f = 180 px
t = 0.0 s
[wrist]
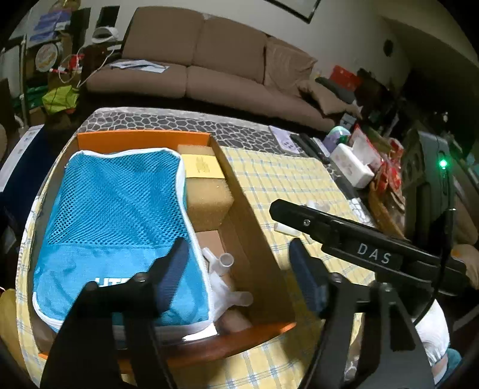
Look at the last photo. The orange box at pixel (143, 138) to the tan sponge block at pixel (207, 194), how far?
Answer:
~13.8cm
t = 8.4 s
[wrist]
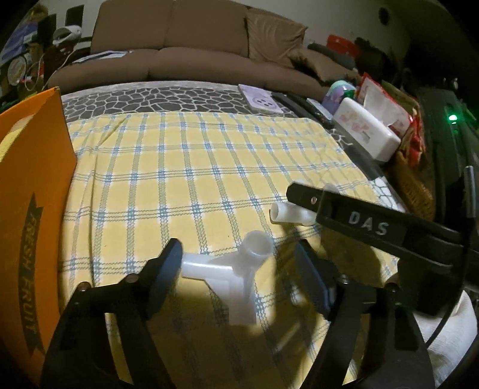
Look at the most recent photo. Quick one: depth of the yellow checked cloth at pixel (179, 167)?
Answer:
~18.5cm
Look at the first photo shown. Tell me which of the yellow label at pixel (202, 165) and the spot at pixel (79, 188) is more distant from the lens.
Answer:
The yellow label at pixel (202, 165)
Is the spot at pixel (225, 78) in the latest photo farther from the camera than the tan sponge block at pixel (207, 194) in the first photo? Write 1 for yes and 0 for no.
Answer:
1
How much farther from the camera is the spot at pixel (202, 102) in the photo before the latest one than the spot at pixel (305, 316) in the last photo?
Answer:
82.1cm
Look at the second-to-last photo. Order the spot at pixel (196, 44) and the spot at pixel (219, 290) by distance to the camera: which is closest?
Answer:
The spot at pixel (219, 290)
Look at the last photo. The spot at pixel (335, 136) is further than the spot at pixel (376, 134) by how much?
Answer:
~6.3cm
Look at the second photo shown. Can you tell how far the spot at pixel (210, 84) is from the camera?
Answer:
~40.0cm
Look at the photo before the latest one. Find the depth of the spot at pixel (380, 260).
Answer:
~7.0cm
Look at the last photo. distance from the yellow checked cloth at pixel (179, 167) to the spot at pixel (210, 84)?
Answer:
~32.4cm
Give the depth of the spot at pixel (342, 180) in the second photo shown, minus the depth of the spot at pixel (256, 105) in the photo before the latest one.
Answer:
-79.4cm
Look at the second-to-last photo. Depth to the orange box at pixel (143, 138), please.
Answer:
~24.9cm
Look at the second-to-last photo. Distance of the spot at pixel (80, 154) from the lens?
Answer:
~17.1cm
